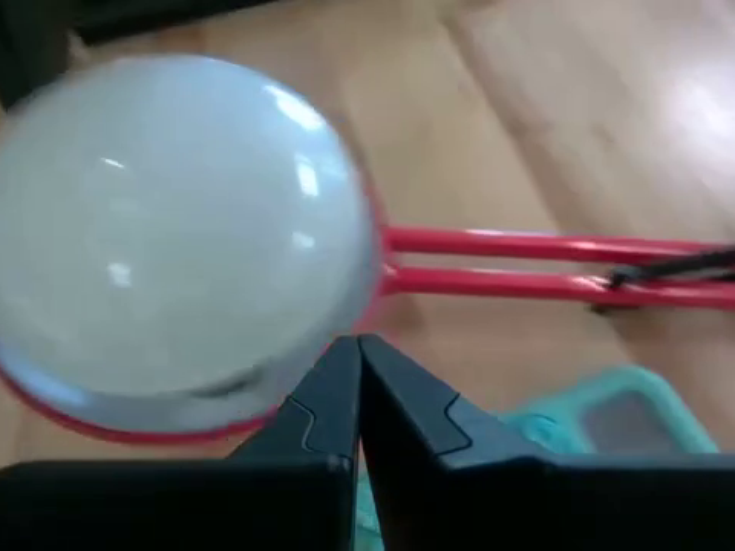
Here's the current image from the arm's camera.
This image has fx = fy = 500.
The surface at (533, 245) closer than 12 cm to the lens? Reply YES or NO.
NO
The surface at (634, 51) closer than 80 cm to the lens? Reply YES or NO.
YES
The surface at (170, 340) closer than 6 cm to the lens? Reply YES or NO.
NO
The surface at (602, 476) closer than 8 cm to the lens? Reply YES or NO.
YES
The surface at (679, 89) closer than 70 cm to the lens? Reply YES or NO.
YES
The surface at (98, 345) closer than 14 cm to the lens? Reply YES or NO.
YES
